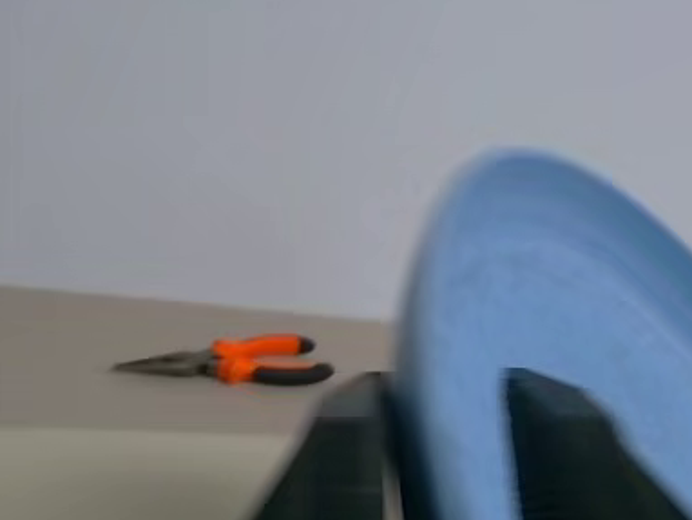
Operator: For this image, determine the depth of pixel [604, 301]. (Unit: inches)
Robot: 7.6 in
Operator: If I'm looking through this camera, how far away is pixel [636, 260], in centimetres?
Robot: 20.6 cm
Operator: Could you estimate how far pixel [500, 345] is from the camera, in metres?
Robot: 0.155 m
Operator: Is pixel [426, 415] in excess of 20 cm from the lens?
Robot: no
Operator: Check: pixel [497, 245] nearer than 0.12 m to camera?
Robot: no
